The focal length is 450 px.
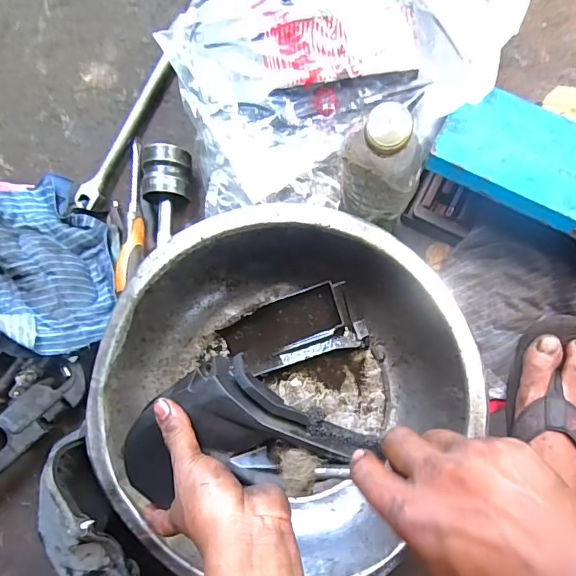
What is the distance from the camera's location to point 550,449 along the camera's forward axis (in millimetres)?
398

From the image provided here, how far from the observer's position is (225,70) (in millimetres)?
492

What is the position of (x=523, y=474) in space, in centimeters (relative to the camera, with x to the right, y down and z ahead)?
(11.4, 9.1, 20.3)

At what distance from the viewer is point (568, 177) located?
442mm

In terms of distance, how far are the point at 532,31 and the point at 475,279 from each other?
0.28 meters

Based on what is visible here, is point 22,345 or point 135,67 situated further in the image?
point 135,67

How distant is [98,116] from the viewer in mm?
585

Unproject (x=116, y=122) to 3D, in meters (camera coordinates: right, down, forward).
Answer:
(-0.199, -0.182, 0.582)

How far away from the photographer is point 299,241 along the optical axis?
1.528ft

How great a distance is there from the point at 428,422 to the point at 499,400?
3.59 inches

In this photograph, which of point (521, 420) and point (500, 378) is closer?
point (521, 420)

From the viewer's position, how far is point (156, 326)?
1.542ft

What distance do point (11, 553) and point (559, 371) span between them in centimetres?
66.7

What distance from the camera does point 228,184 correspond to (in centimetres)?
49.7

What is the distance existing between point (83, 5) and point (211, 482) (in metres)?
0.59

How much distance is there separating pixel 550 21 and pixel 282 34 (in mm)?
301

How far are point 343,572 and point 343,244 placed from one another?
30.9 cm

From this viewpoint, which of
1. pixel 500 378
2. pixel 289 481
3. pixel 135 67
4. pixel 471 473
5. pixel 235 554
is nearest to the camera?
pixel 471 473

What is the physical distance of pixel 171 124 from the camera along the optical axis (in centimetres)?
57.3

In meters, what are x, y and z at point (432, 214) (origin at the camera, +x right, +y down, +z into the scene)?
(0.153, -0.070, 0.500)

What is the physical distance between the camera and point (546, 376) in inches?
17.37

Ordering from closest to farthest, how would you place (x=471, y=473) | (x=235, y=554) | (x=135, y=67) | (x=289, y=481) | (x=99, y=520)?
(x=471, y=473)
(x=235, y=554)
(x=289, y=481)
(x=99, y=520)
(x=135, y=67)
